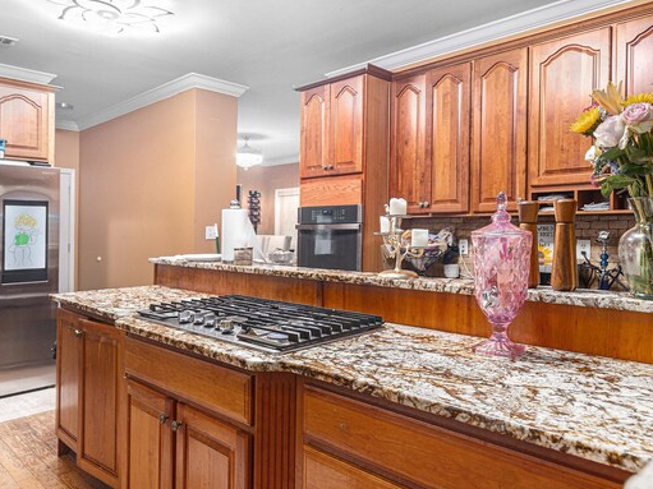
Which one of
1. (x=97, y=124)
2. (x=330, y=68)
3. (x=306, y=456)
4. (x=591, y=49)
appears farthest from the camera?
(x=97, y=124)

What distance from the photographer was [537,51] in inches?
127

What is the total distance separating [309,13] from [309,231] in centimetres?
166

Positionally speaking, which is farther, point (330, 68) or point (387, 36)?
point (330, 68)

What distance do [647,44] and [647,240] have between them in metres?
2.17

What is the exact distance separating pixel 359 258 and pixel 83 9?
251 cm

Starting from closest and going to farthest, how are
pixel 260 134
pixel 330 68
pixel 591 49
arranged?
pixel 591 49 → pixel 330 68 → pixel 260 134

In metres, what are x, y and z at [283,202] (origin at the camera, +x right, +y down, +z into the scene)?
(-0.86, -0.83, 9.46)

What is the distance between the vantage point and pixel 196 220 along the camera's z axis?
14.6ft

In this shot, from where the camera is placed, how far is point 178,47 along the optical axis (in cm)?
378

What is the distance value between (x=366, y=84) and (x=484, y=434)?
10.7ft

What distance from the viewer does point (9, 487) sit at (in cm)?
226

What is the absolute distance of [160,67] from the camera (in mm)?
4196

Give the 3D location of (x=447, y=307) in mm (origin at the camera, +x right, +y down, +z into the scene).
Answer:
(410, 212, 1630)

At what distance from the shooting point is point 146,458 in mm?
1663

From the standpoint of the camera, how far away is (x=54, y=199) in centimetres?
382

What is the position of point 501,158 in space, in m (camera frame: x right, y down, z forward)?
(1.22, -0.60, 3.39)

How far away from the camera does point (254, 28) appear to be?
3.44 meters

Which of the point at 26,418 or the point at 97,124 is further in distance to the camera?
the point at 97,124

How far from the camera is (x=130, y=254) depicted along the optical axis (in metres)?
5.22

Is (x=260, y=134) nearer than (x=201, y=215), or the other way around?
(x=201, y=215)

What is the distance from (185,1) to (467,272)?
275cm

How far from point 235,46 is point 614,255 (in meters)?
3.14
